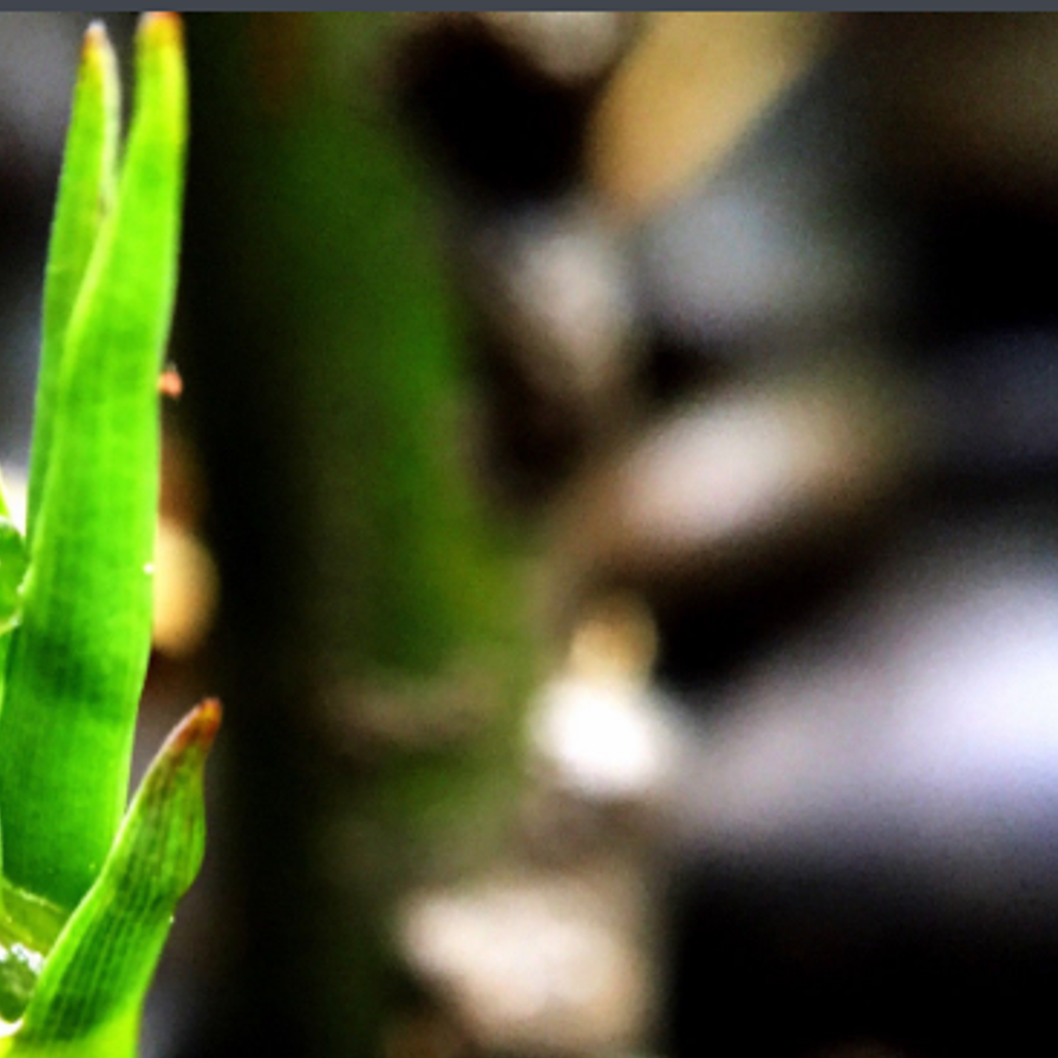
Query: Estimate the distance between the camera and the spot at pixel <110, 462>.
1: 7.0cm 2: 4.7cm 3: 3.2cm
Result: 2
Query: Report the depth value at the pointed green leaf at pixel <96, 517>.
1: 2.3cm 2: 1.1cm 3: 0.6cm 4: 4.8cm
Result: 4
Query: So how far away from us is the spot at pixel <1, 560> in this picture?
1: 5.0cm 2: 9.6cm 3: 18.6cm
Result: 1
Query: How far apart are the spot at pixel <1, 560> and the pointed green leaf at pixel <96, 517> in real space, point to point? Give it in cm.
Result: 0.4cm.
